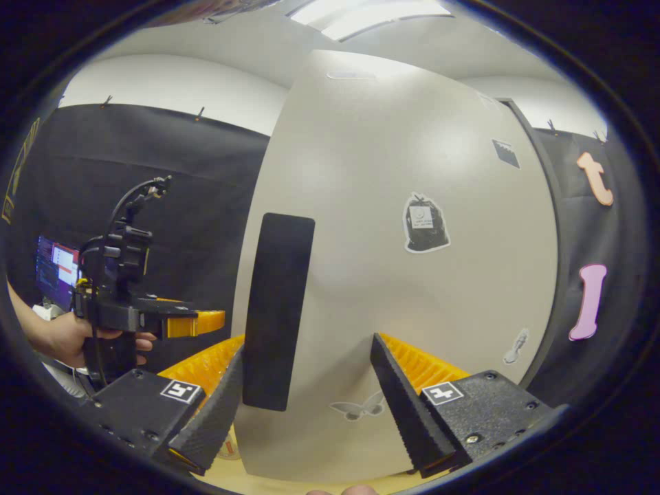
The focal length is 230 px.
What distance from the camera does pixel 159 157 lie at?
81.7 centimetres

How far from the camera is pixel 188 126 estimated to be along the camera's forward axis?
883 millimetres

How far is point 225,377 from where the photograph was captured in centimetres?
8.5

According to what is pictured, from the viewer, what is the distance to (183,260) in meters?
0.77

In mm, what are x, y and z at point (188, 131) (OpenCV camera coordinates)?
(-793, -766, 892)

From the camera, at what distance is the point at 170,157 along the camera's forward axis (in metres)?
0.86

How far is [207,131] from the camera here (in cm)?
97.4

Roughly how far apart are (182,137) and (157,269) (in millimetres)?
841

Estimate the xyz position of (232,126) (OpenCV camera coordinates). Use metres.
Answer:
(-0.592, -0.873, 1.081)

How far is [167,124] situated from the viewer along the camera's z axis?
0.79m

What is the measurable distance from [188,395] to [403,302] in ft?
0.55

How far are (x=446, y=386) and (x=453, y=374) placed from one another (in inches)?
0.80

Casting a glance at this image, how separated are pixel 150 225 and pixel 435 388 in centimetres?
109.6

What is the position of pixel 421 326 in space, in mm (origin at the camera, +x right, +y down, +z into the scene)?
(81, 76, 168)

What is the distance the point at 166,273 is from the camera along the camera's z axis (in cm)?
72.3

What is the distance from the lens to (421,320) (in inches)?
6.66
